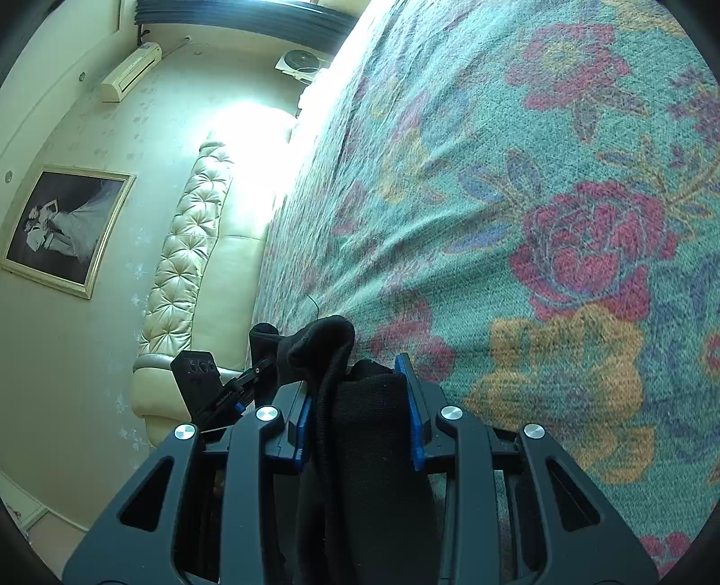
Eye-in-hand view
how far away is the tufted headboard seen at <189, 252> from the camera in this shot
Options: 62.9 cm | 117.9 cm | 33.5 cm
117.9 cm
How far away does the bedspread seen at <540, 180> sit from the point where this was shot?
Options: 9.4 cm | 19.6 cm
9.4 cm
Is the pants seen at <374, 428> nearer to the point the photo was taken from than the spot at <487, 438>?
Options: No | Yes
No
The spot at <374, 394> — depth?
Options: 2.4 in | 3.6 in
3.6 in
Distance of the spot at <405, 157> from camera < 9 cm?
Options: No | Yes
No
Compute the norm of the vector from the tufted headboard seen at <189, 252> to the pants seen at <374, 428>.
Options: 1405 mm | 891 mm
1405 mm
